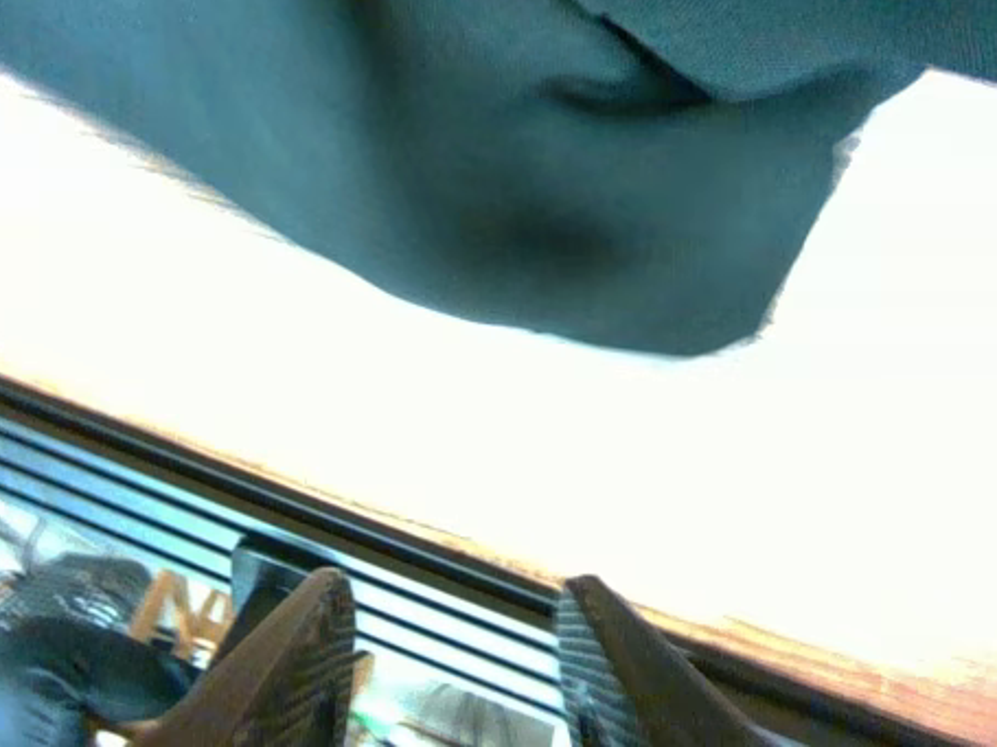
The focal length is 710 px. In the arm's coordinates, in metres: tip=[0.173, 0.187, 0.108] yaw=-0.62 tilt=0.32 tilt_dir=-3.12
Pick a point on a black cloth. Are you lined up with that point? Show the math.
Black cloth: pixel (535, 132)
Where the gripper would land: (571, 235)
Error right in the picture ≈ -0.011 m
Error up in the picture ≈ 0.026 m
Picture right, in the arm's axes = (cos(yaw), sin(yaw)) = (cos(-0.62), sin(-0.62)) = (0.814, -0.581)
Picture up, in the arm's axes = (-sin(yaw), cos(yaw)) = (0.581, 0.814)
Move = error right × picture right + error up × picture up = -0.011 × (0.814, -0.581) + 0.026 × (0.581, 0.814) = (0.006, 0.028) m
New position = tip + move = (0.173, 0.187) + (0.006, 0.028) = (0.179, 0.215) m
Length of the move = √(0.006² + 0.028²) = 0.029 m
Lined up (within 0.02 m)? 0.029 ≥ 0.02, so no
